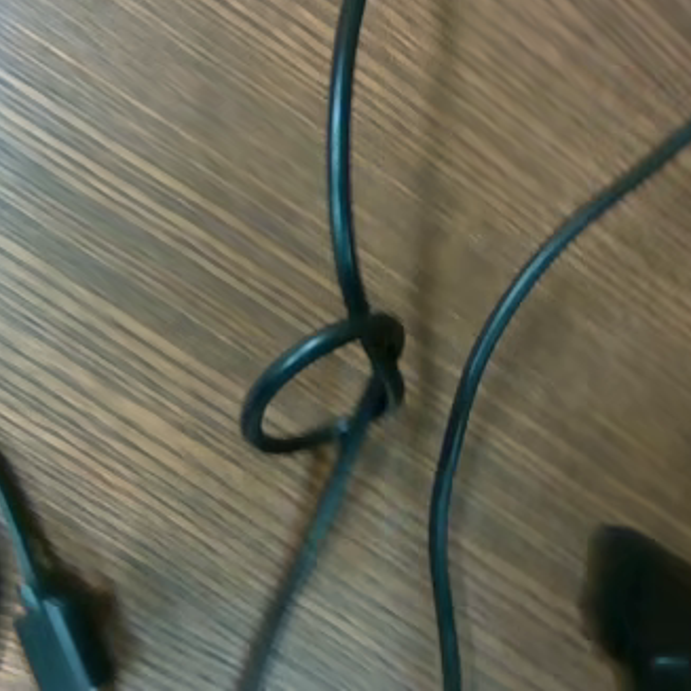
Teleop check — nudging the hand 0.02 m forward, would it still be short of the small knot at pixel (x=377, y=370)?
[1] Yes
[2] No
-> 1
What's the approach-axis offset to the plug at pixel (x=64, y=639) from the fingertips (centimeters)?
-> 1.4 cm
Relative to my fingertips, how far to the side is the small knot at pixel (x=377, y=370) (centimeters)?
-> 1.2 cm to the right
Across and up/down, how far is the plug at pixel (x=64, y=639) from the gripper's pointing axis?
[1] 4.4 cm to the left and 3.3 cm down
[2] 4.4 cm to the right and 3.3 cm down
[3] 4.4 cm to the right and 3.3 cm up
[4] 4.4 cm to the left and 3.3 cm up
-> 1
